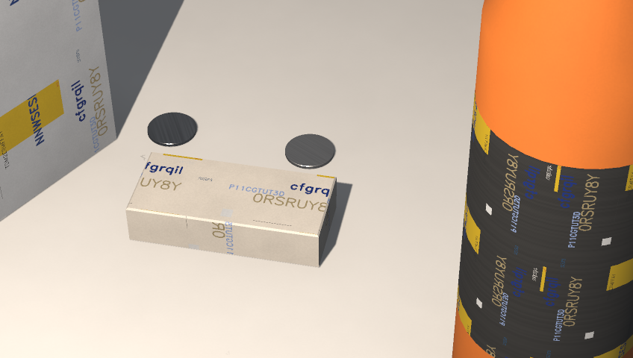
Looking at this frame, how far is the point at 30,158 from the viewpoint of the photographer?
0.69 metres

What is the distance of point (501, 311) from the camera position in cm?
55.3

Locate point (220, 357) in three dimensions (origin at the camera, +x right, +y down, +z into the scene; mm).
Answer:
(-42, 78, 625)

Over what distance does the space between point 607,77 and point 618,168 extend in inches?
1.57

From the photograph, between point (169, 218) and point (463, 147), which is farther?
point (463, 147)

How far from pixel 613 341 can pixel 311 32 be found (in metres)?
0.30

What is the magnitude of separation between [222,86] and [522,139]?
299 millimetres

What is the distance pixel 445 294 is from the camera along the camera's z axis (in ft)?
2.14

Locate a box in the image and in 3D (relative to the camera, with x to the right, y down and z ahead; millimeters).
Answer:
(233,209), at (-38, 14, 664)

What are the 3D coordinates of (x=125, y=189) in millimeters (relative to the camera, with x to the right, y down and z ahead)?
(-94, 5, 705)

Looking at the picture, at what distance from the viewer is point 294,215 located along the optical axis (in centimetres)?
66.0

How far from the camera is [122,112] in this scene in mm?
749

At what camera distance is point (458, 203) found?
27.39 inches

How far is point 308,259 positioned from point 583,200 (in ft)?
0.63

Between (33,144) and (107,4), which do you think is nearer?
(33,144)

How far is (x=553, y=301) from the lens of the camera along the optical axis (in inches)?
21.13

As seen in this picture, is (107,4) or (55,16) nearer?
(55,16)

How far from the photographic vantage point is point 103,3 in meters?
0.82
